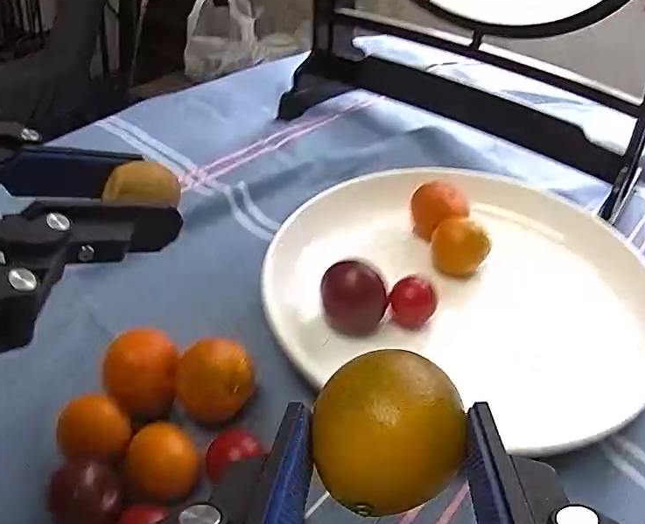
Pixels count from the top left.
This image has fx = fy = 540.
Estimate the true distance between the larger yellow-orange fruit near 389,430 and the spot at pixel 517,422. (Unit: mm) About 180 millimetres
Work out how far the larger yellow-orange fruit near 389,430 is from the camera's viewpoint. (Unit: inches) About 4.3 inches
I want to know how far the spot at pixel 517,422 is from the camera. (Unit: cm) About 25.9 centimetres
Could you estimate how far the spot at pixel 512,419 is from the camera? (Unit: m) About 0.262 metres
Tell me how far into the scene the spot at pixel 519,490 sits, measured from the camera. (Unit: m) About 0.081 metres
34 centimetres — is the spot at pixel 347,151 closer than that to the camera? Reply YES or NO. NO
